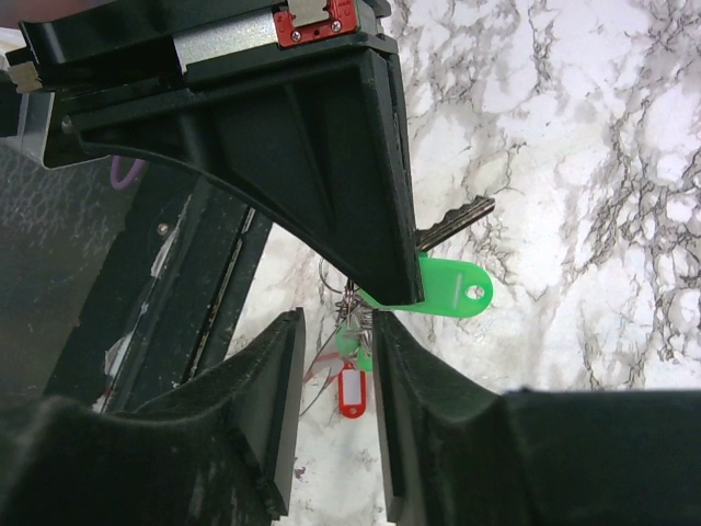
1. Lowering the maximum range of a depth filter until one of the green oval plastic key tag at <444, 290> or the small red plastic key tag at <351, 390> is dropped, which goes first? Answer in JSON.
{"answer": "the small red plastic key tag"}
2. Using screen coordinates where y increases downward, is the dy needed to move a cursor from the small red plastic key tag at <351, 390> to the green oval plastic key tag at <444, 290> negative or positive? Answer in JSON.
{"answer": "negative"}
